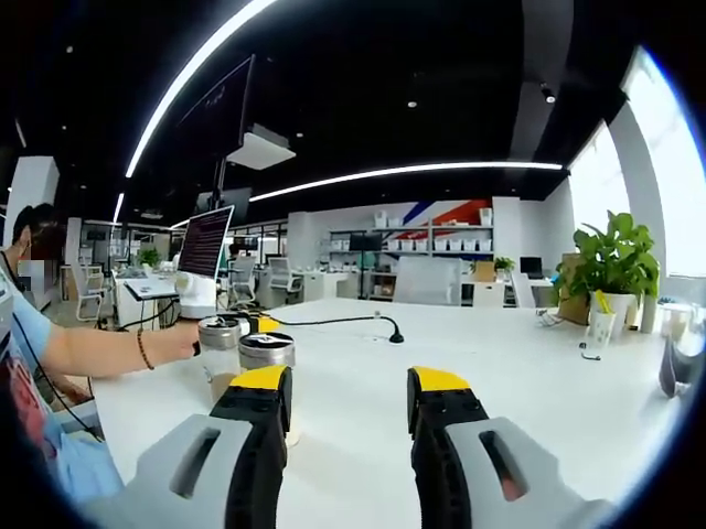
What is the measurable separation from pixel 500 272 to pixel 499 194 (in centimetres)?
283.9

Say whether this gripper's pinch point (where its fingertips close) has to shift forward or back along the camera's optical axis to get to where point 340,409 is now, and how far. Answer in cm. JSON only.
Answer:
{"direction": "forward", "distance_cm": 13.9}

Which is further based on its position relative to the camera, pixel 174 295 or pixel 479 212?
pixel 479 212

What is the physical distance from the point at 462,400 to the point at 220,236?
2.359 ft

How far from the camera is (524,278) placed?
1476 millimetres

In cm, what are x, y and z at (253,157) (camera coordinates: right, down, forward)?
(-145.6, -158.7, 299.5)

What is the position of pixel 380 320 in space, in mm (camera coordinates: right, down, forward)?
(102, 200, 798)

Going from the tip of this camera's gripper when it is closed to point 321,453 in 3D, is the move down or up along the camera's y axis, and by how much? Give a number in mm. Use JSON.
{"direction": "down", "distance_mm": 138}

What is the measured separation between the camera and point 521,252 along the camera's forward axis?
3.92 metres

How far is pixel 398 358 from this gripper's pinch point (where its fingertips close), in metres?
0.36

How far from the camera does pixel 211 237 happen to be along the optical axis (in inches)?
25.64

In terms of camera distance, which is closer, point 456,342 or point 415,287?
point 456,342

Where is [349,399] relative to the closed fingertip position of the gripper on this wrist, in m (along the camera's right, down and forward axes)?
(-0.014, 0.140, 0.165)

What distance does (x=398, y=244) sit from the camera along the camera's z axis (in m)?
5.27

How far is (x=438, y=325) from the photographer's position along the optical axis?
705mm

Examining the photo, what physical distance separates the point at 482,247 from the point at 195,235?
4.88 m

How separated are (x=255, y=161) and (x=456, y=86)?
296.5cm

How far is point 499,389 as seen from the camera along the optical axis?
10.72 inches

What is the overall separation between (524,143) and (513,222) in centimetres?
204.2

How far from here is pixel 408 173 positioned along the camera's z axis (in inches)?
173.84

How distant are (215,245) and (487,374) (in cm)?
76.4

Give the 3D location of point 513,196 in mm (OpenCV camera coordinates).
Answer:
(3629, -1491, 4121)

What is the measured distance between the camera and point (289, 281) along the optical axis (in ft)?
12.21

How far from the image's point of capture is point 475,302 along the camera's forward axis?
250.7 centimetres

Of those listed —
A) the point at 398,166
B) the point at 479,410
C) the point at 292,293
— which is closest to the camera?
the point at 479,410

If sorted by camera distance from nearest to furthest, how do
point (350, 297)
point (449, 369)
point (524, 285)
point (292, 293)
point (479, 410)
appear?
point (479, 410), point (449, 369), point (524, 285), point (292, 293), point (350, 297)
